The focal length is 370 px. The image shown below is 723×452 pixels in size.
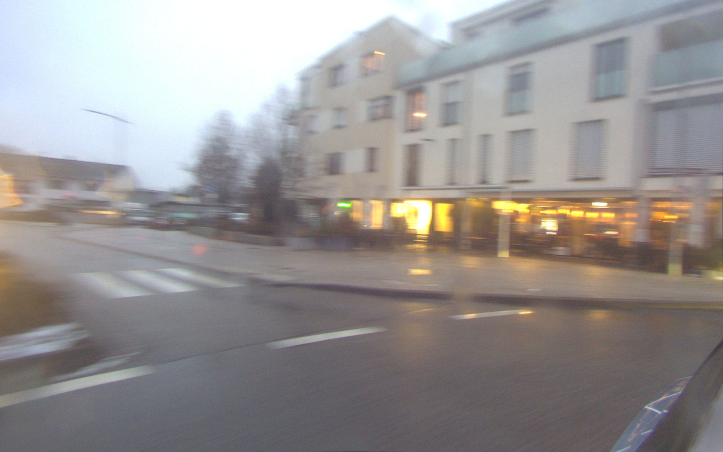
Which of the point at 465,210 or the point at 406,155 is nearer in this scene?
the point at 465,210

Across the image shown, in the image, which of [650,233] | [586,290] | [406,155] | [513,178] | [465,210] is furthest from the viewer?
[406,155]

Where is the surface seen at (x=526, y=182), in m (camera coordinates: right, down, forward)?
(8.04, -1.76, 17.63)

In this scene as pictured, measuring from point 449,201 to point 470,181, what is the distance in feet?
10.9

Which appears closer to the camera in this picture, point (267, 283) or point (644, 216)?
point (267, 283)

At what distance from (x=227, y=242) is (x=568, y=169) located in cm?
1697

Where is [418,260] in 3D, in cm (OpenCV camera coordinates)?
(209, 125, 1265)

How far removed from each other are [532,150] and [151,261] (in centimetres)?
1648

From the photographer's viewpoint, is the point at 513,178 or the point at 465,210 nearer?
the point at 513,178

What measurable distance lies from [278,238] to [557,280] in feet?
43.0

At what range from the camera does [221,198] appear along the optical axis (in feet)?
86.2

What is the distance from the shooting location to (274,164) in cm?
2111

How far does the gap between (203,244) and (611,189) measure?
60.4ft

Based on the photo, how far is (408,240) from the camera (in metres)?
16.8

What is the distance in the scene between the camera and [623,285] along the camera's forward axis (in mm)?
8464

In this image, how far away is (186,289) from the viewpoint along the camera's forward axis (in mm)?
7746

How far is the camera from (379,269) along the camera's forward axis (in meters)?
10.6

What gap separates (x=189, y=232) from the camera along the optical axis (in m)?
26.0

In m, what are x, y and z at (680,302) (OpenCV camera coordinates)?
(6.18, 1.49, 7.15)

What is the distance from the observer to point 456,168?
809 inches

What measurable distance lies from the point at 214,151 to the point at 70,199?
20402 mm

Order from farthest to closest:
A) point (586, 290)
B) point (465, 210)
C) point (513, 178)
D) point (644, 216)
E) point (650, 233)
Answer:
point (465, 210) → point (513, 178) → point (650, 233) → point (644, 216) → point (586, 290)

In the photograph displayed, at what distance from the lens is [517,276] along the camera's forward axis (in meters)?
9.34
